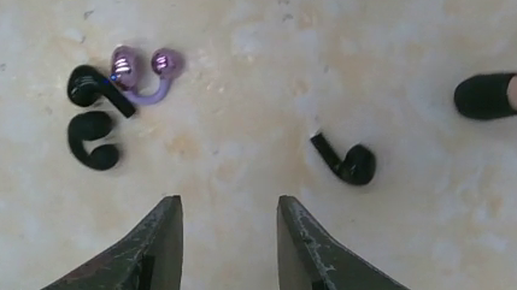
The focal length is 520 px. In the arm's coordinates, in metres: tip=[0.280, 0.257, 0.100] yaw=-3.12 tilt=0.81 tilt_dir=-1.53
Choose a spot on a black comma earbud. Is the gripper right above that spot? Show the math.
Black comma earbud: pixel (92, 132)
Going straight down, the gripper lands at: (236, 173)
Offset right in the picture: about -0.063 m
Offset up in the picture: about 0.018 m
Picture right, in the arm's axes = (cos(yaw), sin(yaw)) = (cos(-3.12), sin(-3.12)) = (-1.000, -0.022)
Picture up, in the arm's axes = (-sin(yaw), cos(yaw)) = (0.022, -1.000)
Move = offset right * picture right + offset up * picture up = -0.063 * (-1.000, -0.022) + 0.018 * (0.022, -1.000) = (0.063, -0.017) m
Target = tip + move = (0.280, 0.257) + (0.063, -0.017) = (0.343, 0.240) m
Distance to move = sqrt(0.063^2 + (-0.017)^2) = 0.065 m
Lined up (within 0.02 m)? 0.065 >= 0.02, so no
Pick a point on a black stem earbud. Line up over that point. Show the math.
Black stem earbud: pixel (345, 163)
Going straight down, the gripper lands at: (236, 173)
Offset right in the picture: about 0.047 m
Offset up in the picture: about 0.005 m
Picture right, in the arm's axes = (cos(yaw), sin(yaw)) = (cos(-3.12), sin(-3.12)) = (-1.000, -0.022)
Picture up, in the arm's axes = (-sin(yaw), cos(yaw)) = (0.022, -1.000)
Move = offset right * picture right + offset up * picture up = 0.047 * (-1.000, -0.022) + 0.005 * (0.022, -1.000) = (-0.047, -0.006) m
Target = tip + move = (0.280, 0.257) + (-0.047, -0.006) = (0.233, 0.251) m
Distance to move = sqrt((-0.047)^2 + (-0.006)^2) = 0.047 m
Lined up to begin with (within 0.02 m)? 0.047 >= 0.02, so no
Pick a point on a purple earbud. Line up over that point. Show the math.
Purple earbud: pixel (124, 66)
Going straight down, the gripper lands at: (236, 173)
Offset right in the picture: about -0.047 m
Offset up in the picture: about 0.046 m
Picture right, in the arm's axes = (cos(yaw), sin(yaw)) = (cos(-3.12), sin(-3.12)) = (-1.000, -0.022)
Picture up, in the arm's axes = (-sin(yaw), cos(yaw)) = (0.022, -1.000)
Move = offset right * picture right + offset up * picture up = -0.047 * (-1.000, -0.022) + 0.046 * (0.022, -1.000) = (0.048, -0.045) m
Target = tip + move = (0.280, 0.257) + (0.048, -0.045) = (0.328, 0.212) m
Distance to move = sqrt(0.048^2 + (-0.045)^2) = 0.066 m
Lined up to begin with (within 0.02 m)? 0.066 >= 0.02, so no
